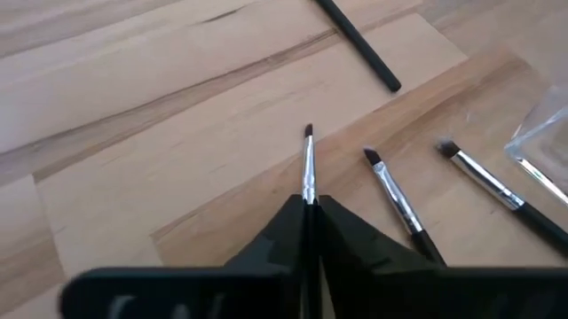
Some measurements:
Q: Kindly provide the distance between the surface at (321, 50) and the thin silver-ferruled brush near (309, 164). [cm] Number only.
A: 5.4
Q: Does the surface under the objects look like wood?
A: Yes, it looks like wood.
Q: Now find how far the surface at (498, 140) is from the surface at (208, 109). [cm] Number only.
A: 11.5
Q: The surface at (397, 178) to the silver ferrule near (309, 197), how far (cm)? Number only.
A: 3.3
Q: Checking: how far is the black brush handle near (360, 44) from the surface at (32, 292) (cm)? Number only.
A: 14.9
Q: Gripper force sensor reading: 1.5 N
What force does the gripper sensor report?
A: It reports 1.5 N.
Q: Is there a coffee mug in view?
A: No, there is no coffee mug in view.
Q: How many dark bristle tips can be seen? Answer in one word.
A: Three
